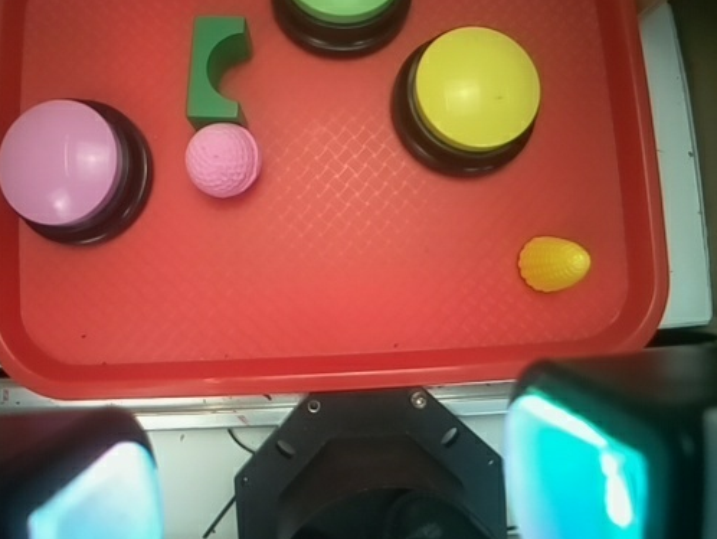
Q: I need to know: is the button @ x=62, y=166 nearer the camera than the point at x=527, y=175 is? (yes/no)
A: Yes.
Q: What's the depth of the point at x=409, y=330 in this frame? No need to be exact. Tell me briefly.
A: Somewhere near 291 mm.
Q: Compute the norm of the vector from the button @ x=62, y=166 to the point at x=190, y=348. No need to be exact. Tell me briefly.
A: Around 125 mm.
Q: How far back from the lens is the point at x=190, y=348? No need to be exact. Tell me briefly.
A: It's about 281 mm away.
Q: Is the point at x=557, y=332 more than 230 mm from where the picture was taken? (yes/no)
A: Yes.
